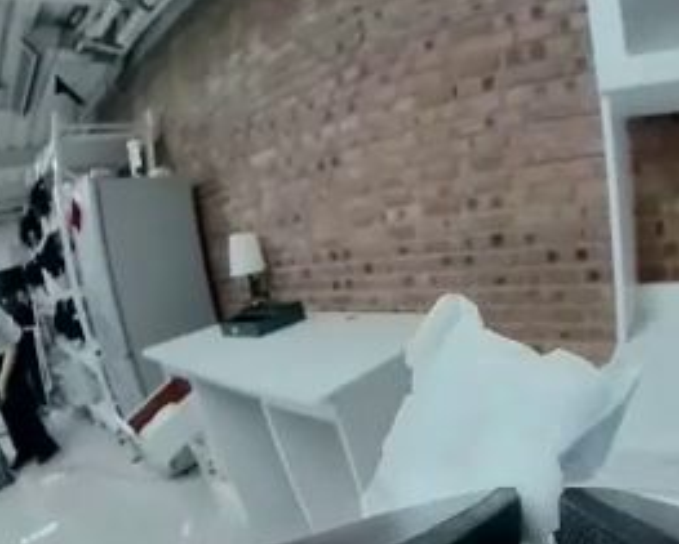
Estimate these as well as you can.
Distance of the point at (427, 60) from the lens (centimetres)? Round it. 117cm
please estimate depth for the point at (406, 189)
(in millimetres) 1309mm
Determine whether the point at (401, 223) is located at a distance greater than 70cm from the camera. yep
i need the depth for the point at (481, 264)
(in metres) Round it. 1.15m
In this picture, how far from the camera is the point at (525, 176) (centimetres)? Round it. 100cm
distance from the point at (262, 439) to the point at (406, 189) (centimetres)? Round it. 111cm
